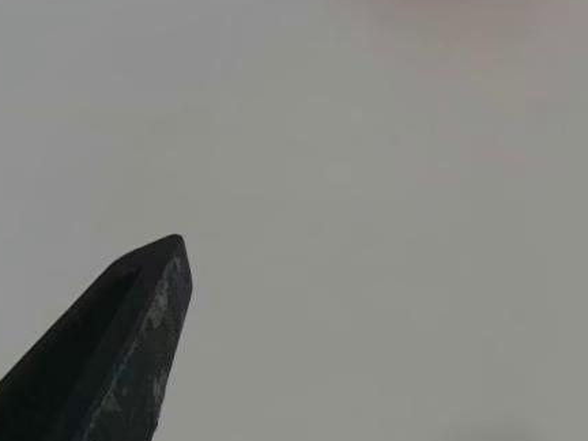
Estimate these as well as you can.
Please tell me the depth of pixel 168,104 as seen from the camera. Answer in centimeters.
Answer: 31.5 cm
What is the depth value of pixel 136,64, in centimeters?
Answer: 33.8 cm
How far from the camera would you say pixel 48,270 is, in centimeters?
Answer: 25.7 cm
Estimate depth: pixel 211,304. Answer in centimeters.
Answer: 23.9 cm
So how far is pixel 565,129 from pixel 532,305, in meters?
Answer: 0.080 m
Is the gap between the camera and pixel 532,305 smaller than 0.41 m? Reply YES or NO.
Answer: YES
